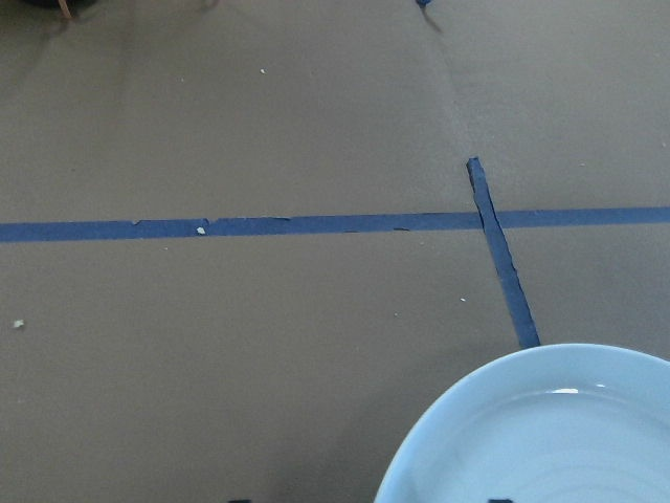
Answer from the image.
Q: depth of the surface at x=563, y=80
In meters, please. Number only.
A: 0.309
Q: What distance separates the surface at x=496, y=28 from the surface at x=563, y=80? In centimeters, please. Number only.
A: 5.8
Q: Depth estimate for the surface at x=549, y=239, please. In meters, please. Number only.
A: 0.241
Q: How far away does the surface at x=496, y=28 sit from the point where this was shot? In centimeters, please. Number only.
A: 32.8
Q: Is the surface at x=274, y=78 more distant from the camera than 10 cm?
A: yes
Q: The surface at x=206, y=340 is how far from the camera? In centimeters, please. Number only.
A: 19.4
